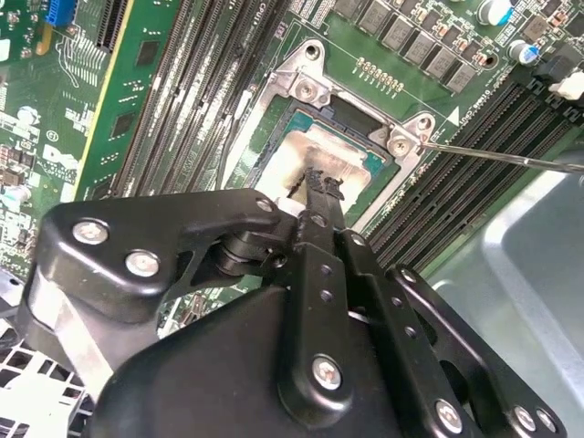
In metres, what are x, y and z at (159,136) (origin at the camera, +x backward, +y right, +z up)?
(-0.156, -0.057, 0.035)

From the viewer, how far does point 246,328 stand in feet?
0.231

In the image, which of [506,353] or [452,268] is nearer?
[506,353]

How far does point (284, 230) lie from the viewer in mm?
115

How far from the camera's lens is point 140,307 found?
66 mm

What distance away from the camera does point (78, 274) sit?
6.3cm

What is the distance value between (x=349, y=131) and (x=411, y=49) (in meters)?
0.038

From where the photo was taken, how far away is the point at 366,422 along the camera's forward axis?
0.210 feet

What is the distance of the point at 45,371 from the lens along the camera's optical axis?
0.778 feet

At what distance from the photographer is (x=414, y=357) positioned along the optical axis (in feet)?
0.250

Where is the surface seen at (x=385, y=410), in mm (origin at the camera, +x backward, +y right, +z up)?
(-69, 18, -37)

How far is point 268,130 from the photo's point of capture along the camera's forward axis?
6.08 inches

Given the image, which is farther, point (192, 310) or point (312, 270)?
point (192, 310)

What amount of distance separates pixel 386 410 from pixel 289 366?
2.3 cm

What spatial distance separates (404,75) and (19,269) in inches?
8.98

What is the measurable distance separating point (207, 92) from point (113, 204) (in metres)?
0.083

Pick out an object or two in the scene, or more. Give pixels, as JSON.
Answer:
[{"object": "thin lever", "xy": [502, 158]}]

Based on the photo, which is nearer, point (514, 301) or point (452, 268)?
point (514, 301)
